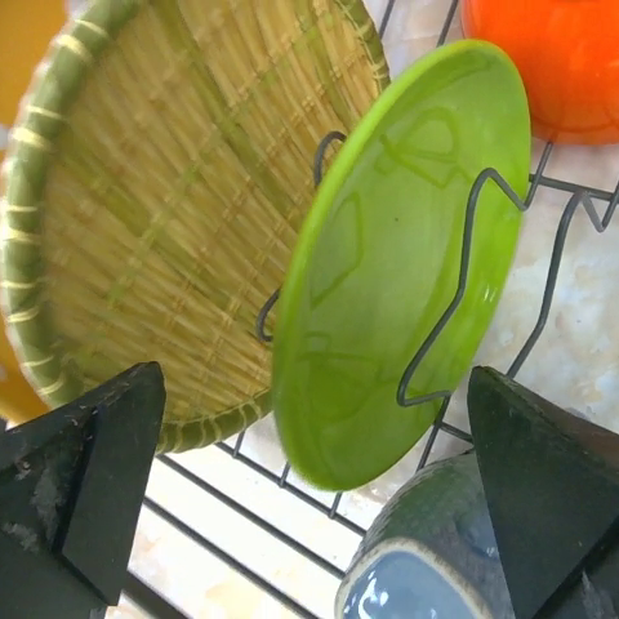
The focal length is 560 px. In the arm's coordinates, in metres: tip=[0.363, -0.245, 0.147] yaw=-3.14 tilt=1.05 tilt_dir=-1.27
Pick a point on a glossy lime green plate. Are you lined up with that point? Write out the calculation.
Glossy lime green plate: pixel (444, 128)
Where the gripper would land if lowered straight down: (310, 381)
Offset right in the picture ≈ 0.034 m
Offset up in the picture ≈ 0.071 m
Picture right, in the arm's axes = (cos(yaw), sin(yaw)) = (cos(-3.14), sin(-3.14)) = (-1.000, -0.002)
Picture up, in the arm's axes = (-sin(yaw), cos(yaw)) = (0.002, -1.000)
Move = offset right * picture right + offset up * picture up = 0.034 * (-1.000, -0.002) + 0.071 * (0.002, -1.000) = (-0.034, -0.071) m
New position = tip + move = (0.363, -0.245) + (-0.034, -0.071) = (0.329, -0.316) m
Distance to move = sqrt((-0.034)^2 + (-0.071)^2) = 0.079 m
Lined up (within 0.02 m)? 0.079 >= 0.02, so no
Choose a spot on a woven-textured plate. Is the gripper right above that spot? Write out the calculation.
Woven-textured plate: pixel (190, 96)
Where the gripper would land if lowered straight down: (310, 381)
Offset right in the picture ≈ -0.037 m
Offset up in the picture ≈ 0.086 m
Picture right, in the arm's axes = (cos(yaw), sin(yaw)) = (cos(-3.14), sin(-3.14)) = (-1.000, -0.002)
Picture up, in the arm's axes = (-sin(yaw), cos(yaw)) = (0.002, -1.000)
Move = offset right * picture right + offset up * picture up = -0.037 * (-1.000, -0.002) + 0.086 * (0.002, -1.000) = (0.037, -0.086) m
New position = tip + move = (0.363, -0.245) + (0.037, -0.086) = (0.400, -0.331) m
Distance to move = sqrt(0.037^2 + (-0.086)^2) = 0.094 m
Lined up (within 0.02 m)? 0.094 >= 0.02, so no
